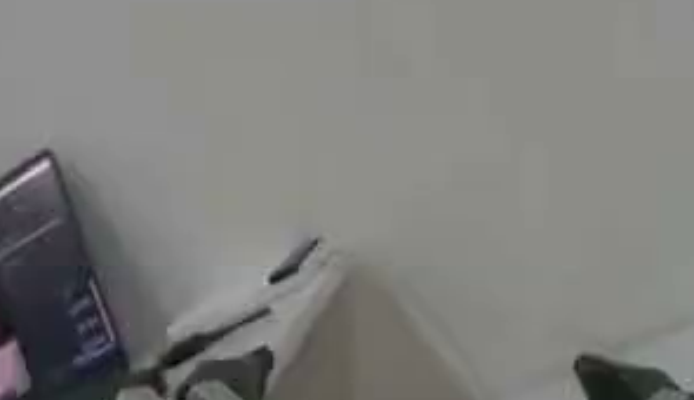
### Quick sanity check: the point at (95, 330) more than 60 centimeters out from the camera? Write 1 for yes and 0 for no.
1

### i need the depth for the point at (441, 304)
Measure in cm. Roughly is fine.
about 80 centimeters

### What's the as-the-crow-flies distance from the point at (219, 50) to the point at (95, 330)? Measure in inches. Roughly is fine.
about 13 inches

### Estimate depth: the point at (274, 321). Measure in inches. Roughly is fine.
about 27 inches

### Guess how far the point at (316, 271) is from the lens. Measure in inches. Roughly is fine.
about 30 inches

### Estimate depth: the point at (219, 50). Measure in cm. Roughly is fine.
about 81 centimeters

